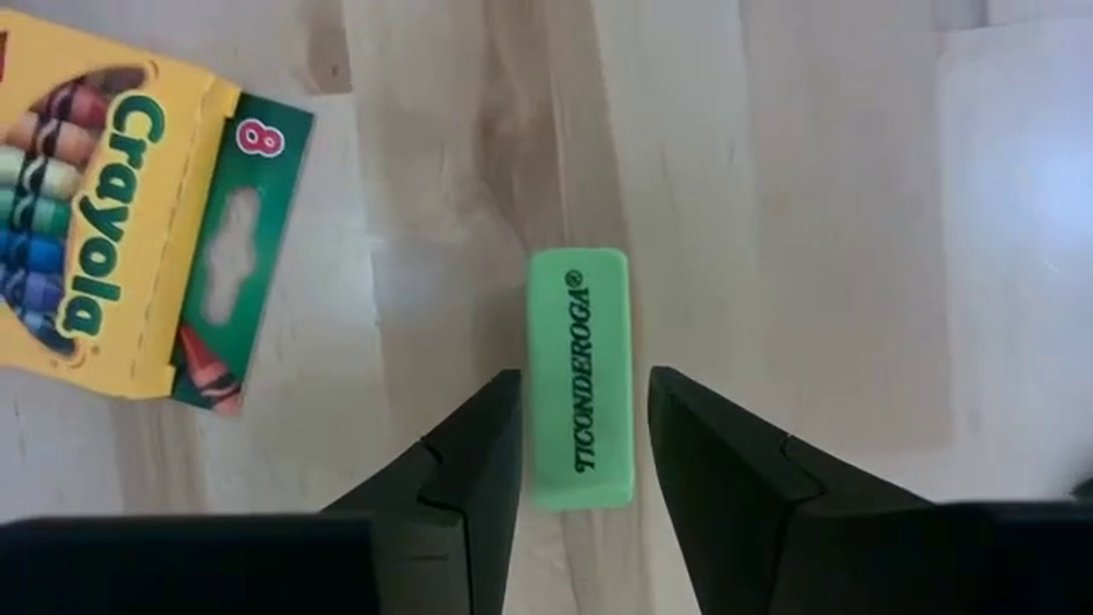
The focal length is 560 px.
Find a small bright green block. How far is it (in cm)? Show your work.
Location: (581, 376)
Edges: (575, 248), (582, 507)
Span in the image = sqrt((582 - 575)^2 + (507 - 248)^2) = 259 px
True span: about 5.2 cm
Distance = focal length * true span / span in the image = 560 * 5.2 / 259 = 11.2 cm
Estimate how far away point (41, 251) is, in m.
0.112
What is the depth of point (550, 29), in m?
0.123
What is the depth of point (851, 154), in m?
0.127
